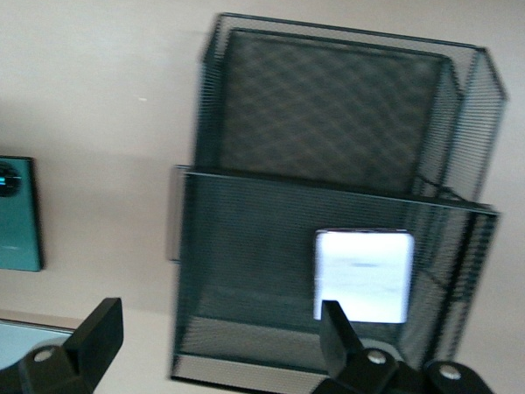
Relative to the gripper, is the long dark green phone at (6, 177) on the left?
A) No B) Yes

B

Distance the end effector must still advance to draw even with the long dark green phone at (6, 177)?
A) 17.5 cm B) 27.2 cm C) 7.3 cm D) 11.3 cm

B

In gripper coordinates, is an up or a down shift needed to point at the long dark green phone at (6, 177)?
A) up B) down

A

